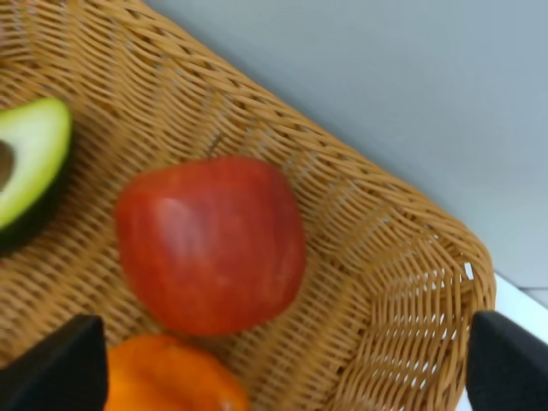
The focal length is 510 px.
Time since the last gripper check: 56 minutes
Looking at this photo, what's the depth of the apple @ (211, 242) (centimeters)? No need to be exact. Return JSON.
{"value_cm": 19}
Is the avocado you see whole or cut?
The avocado is cut, showing its pale green flesh.
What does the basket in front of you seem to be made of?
Wicker or a similar material
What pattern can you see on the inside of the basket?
It has a woven pattern of thin strands crossing over and under each other.
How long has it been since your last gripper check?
56 minutes
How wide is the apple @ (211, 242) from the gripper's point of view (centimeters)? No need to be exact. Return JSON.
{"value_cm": 7}
